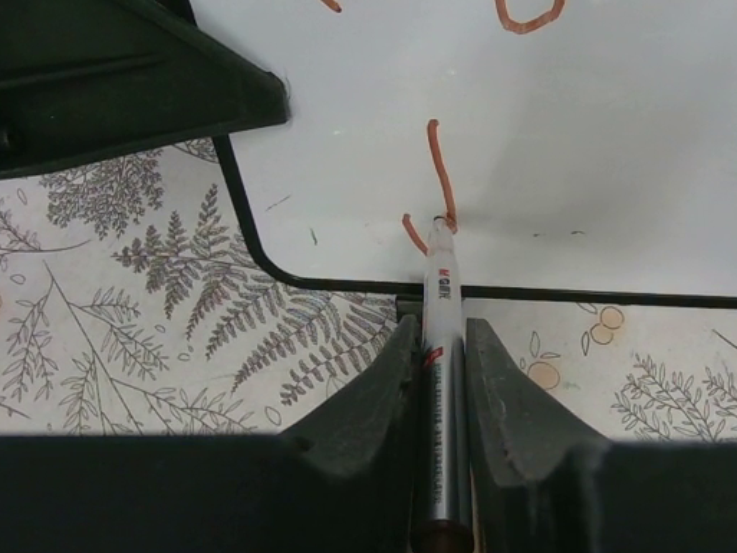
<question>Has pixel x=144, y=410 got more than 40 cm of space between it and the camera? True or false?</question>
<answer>False.</answer>
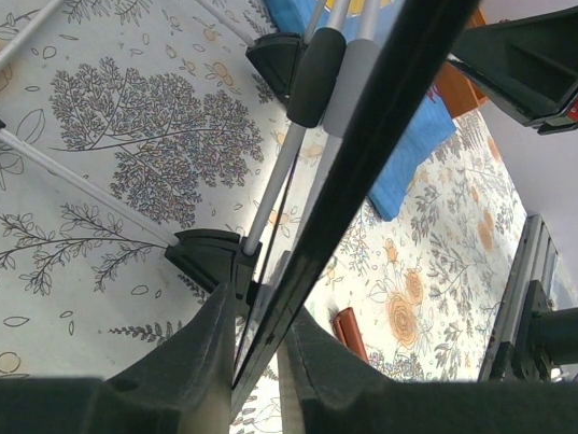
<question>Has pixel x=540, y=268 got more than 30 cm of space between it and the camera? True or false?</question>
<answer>True.</answer>
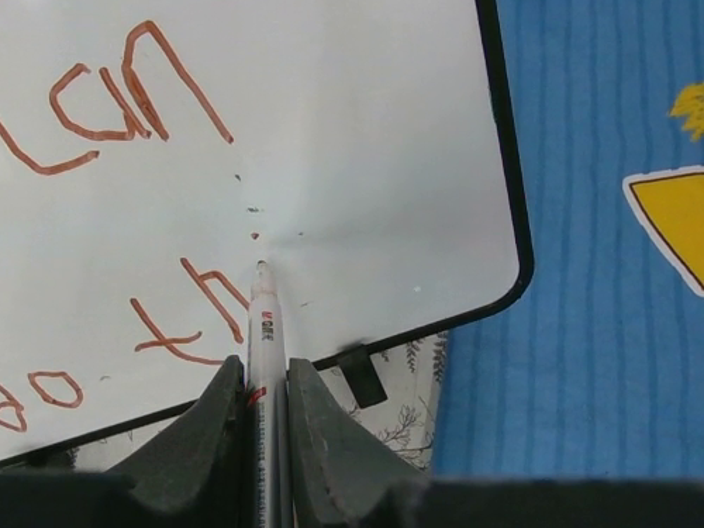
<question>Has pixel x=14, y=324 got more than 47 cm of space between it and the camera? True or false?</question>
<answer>False.</answer>
